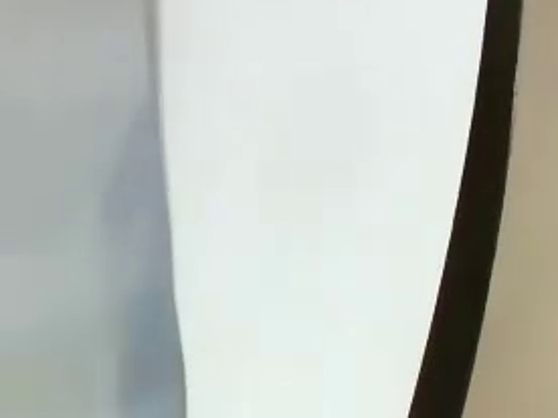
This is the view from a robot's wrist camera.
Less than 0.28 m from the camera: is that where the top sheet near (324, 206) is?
Yes.
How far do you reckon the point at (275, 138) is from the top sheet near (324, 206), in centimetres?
Around 3.0 cm.
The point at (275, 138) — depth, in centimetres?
Around 18.5 cm.
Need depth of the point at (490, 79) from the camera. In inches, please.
Around 10.0 in.
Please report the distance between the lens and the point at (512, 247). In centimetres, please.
Around 35.2 cm.
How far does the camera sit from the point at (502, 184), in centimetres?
Around 26.5 cm.
